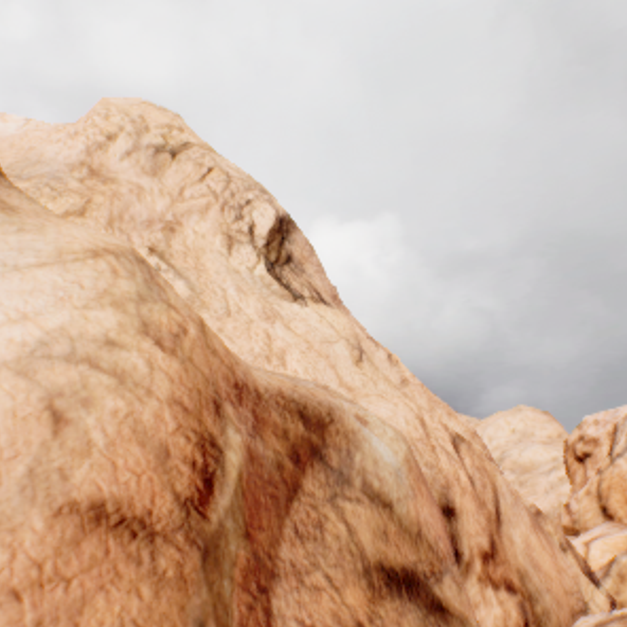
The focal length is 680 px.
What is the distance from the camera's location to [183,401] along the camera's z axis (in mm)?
5844

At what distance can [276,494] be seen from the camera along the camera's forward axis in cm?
698

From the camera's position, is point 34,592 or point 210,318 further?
point 210,318

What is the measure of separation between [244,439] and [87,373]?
1.71 meters

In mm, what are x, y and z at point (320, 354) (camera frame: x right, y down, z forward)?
(179, 779, 12872)

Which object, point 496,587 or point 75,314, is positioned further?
point 496,587

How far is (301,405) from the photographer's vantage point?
7911 millimetres

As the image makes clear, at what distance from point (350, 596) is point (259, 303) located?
23.9 feet

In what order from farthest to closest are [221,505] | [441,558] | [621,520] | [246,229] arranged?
[621,520]
[246,229]
[441,558]
[221,505]

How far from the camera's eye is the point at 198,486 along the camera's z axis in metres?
5.44

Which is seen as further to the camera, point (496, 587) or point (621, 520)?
point (621, 520)

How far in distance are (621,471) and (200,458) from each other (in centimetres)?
3610

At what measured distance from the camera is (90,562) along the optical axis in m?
4.73

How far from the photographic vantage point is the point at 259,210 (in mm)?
16029

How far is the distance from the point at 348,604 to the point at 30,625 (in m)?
3.23

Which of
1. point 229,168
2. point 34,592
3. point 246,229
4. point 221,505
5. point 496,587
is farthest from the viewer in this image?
point 229,168

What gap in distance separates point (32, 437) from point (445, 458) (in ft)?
27.5

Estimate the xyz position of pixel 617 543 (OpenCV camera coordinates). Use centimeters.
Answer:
(1500, 1130, 3247)

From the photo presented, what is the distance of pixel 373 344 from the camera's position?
51.4 ft

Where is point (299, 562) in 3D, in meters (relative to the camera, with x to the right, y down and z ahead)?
(-0.11, 2.41, 6.64)

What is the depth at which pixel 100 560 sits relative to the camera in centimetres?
476

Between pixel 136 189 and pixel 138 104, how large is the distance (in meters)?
3.69

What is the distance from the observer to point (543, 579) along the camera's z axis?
1176 centimetres
